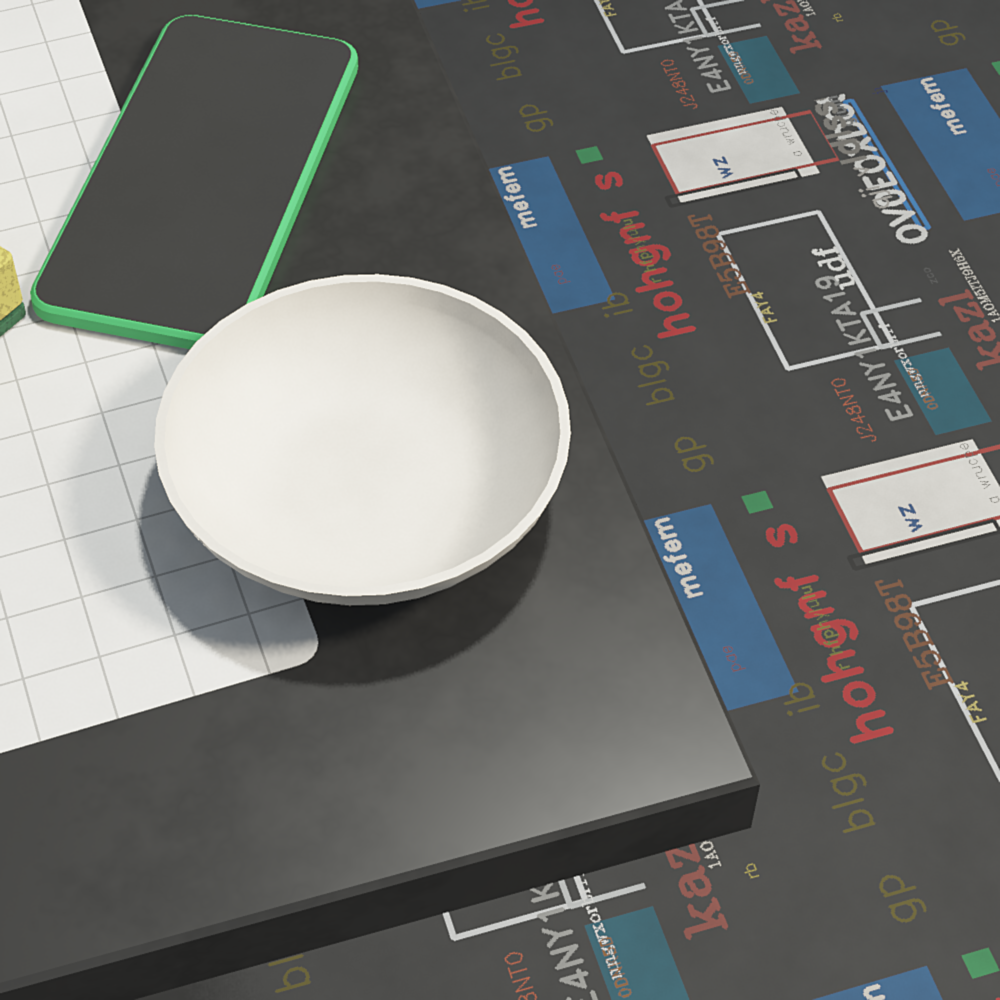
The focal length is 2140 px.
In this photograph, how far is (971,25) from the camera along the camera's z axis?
6.401 feet

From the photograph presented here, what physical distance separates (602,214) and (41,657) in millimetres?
1214

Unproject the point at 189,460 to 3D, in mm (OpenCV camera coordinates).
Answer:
(-96, -12, 664)

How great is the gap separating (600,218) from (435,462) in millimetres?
1141

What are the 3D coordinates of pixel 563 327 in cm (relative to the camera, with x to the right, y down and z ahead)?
(5.1, -13.9, 172.1)

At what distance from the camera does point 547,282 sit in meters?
1.751

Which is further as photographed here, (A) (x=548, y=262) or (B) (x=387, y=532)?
(A) (x=548, y=262)

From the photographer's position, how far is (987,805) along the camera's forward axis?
4.786 feet

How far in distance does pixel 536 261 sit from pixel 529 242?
0.022 m

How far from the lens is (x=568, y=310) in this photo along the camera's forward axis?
5.684 feet

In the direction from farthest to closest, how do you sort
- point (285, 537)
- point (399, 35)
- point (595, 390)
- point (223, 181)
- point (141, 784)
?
point (595, 390)
point (399, 35)
point (223, 181)
point (285, 537)
point (141, 784)

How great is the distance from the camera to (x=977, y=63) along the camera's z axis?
1.920 m

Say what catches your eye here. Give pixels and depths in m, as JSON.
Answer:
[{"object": "bowl", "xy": [362, 438], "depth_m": 0.688}]

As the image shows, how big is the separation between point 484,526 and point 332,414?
0.226ft

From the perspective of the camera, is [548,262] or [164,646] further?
[548,262]

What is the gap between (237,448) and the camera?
0.680 meters

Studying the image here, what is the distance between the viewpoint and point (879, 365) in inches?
66.92

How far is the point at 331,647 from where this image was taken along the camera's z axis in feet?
2.114
